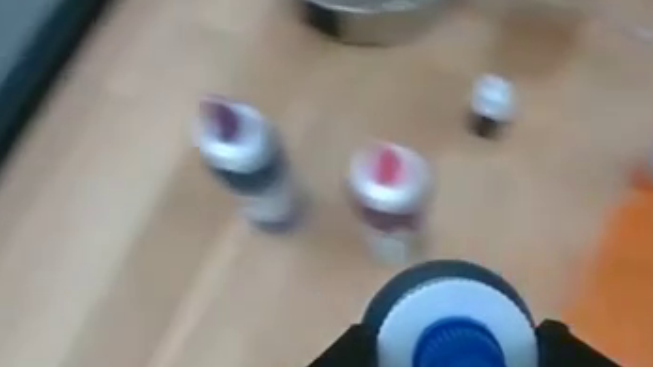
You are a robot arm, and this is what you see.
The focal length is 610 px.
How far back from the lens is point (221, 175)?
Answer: approx. 286 millimeters
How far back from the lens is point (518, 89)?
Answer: approx. 371 millimeters
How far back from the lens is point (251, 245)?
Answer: approx. 352 millimeters
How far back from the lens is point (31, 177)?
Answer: approx. 386 millimeters
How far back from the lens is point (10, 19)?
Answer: approx. 1222 millimeters
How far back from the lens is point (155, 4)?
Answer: approx. 426 millimeters
